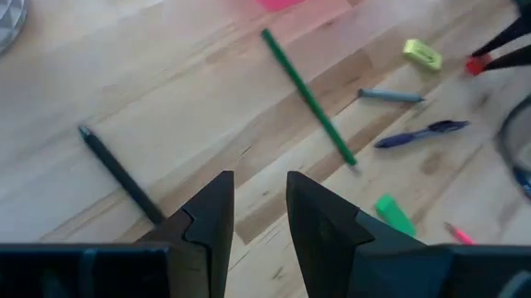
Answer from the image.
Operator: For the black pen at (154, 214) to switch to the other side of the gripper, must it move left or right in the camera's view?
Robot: right
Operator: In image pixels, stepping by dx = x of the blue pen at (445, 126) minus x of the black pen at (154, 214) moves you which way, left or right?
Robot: right
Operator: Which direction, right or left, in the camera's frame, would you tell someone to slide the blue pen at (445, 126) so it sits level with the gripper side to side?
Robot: left
